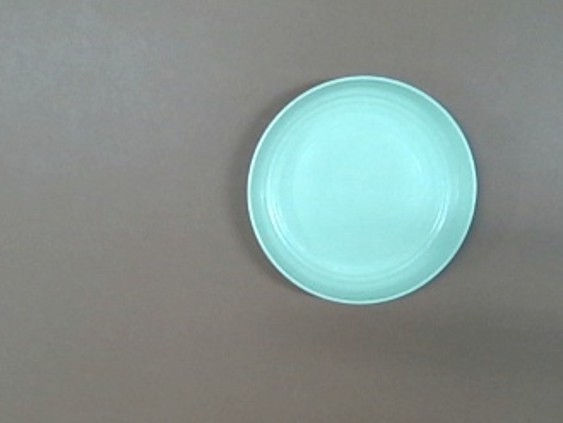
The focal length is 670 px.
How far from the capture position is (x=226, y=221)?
60.9 cm

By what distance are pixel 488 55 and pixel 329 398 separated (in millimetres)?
346

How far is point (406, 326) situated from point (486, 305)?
7.7 cm

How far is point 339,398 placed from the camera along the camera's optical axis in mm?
631

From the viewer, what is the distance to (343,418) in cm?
63.4

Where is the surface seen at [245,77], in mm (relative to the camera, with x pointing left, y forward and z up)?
(33, 595, 118)

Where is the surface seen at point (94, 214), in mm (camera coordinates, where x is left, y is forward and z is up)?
(172, 605, -3)

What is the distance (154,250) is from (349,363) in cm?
21.3

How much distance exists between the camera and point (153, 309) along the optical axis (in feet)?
2.023

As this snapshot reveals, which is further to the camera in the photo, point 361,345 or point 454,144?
point 361,345

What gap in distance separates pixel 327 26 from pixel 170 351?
0.330 metres

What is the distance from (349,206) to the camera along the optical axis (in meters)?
0.606

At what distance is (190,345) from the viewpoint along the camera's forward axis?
2.039ft

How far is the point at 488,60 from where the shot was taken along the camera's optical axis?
0.600 meters

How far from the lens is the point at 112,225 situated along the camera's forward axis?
60.6cm

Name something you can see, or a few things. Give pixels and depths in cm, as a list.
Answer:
- green plate [363, 190]: 60.5 cm
